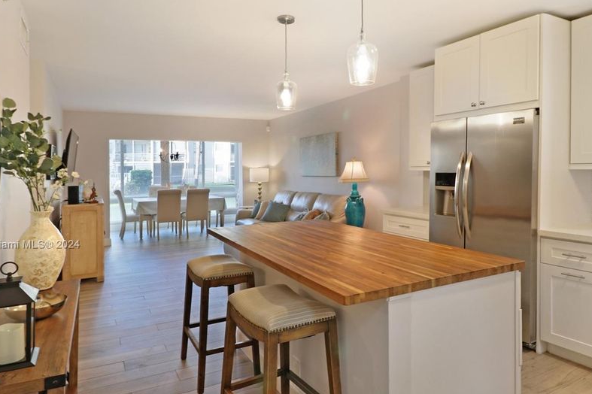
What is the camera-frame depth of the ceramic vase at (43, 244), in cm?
195.0
